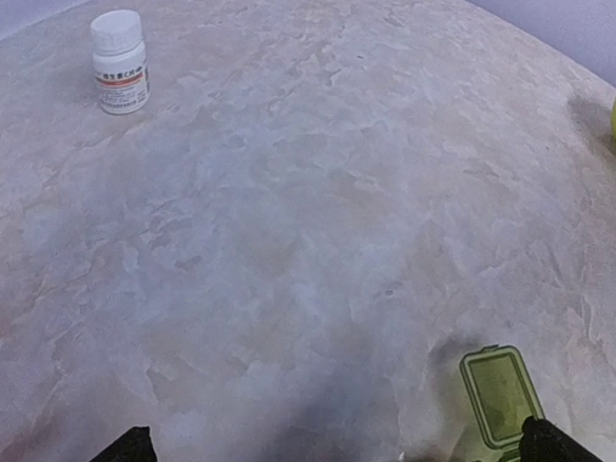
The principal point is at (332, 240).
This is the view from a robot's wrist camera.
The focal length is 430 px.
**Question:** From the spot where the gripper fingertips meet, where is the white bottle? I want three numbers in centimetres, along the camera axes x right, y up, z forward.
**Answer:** (-11.9, 16.5, 10.0)

